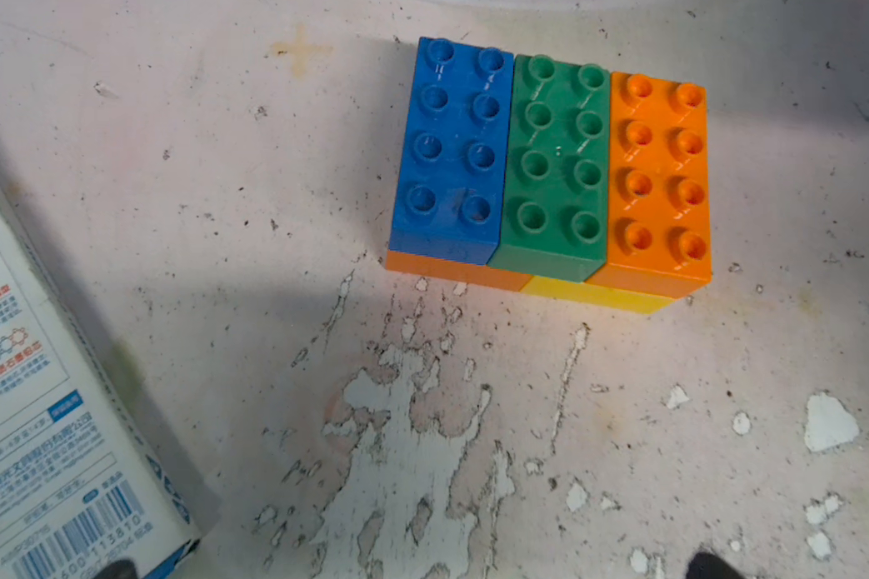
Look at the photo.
Q: Distance the end effector must still advance to draw even with the orange brick at (x=660, y=257)?
A: 8.4 centimeters
Q: In the eye-in-hand camera, how far vertically is the green-orange block at (x=555, y=192) from the gripper's approach line?
A: Up by 2.4 centimeters
Q: Do I correct left or right to get aligned with the green-orange block at (x=555, y=192)?
A: Right
